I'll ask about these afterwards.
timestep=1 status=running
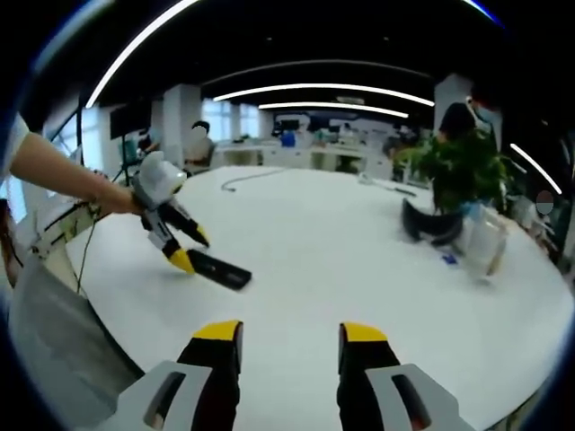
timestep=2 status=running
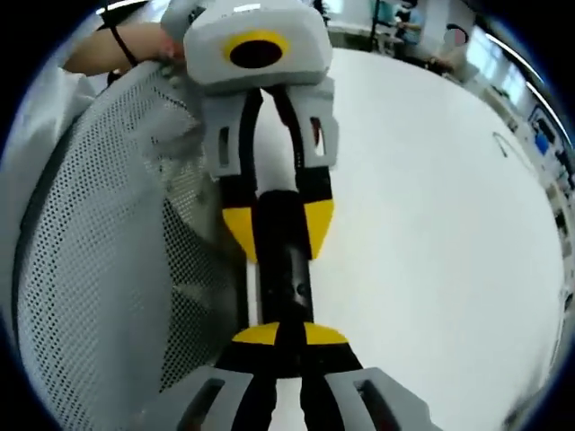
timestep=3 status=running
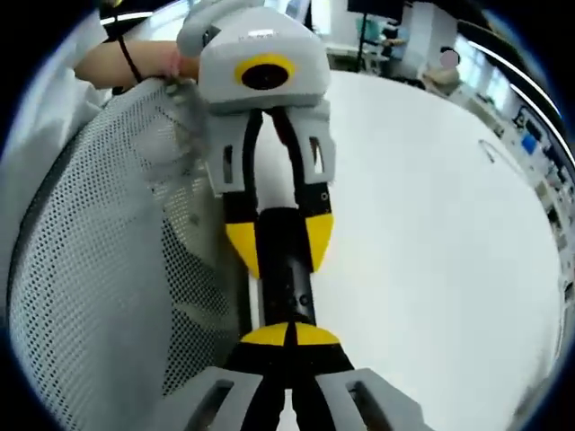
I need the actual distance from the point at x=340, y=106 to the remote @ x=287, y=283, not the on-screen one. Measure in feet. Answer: Somewhere around 1.2 ft.
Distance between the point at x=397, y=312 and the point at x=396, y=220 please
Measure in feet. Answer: Around 0.3 ft.
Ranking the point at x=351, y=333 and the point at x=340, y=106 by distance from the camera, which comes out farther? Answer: Looks like the point at x=340, y=106.
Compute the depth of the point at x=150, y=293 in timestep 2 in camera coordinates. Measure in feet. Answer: Somewhere near 0.4 ft.
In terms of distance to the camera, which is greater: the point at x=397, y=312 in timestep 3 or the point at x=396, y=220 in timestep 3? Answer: I'd go with the point at x=396, y=220 in timestep 3.
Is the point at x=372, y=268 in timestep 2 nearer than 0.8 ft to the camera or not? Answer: yes
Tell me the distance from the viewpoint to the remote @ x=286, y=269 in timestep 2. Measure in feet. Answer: I'd say 0.4 ft.
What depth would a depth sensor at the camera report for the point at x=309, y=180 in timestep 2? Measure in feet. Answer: Maybe 0.4 ft.
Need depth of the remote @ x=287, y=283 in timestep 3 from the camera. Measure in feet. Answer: 0.4 ft, roughly.
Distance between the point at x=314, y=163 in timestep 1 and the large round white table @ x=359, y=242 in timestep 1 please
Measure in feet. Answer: Somewhere around 8.4 ft.
